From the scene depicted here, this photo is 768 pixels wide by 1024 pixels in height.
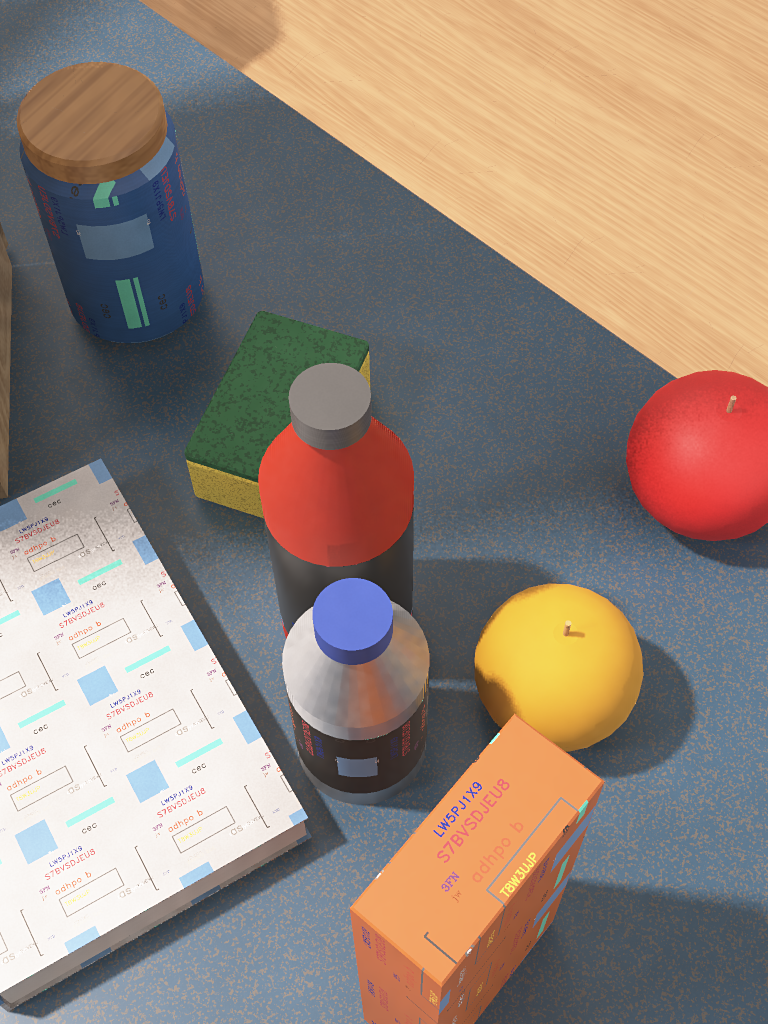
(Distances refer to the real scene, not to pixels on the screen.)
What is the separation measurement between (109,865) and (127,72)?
365 millimetres

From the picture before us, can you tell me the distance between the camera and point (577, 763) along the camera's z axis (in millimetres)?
435

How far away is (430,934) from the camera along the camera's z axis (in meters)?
0.409

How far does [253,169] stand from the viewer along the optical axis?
2.646 feet

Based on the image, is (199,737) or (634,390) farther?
(634,390)

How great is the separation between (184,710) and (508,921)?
21.1 centimetres

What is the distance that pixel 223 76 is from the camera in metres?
0.846

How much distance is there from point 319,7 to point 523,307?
1616mm

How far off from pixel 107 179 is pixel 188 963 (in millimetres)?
351

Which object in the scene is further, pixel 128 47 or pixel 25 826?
pixel 128 47

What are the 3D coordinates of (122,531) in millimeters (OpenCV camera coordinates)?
(-124, 9, 652)

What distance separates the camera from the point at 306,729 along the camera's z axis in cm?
55.6

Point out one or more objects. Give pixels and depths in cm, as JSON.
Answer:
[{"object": "bottle", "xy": [336, 494], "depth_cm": 52.1}, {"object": "box", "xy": [473, 883], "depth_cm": 41.6}]

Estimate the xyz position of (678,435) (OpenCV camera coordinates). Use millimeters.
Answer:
(134, -35, 626)

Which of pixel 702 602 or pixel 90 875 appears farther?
pixel 702 602

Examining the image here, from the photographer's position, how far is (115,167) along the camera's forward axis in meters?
0.632

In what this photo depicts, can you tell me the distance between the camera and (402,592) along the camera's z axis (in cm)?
60.0

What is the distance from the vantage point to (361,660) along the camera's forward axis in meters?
0.514
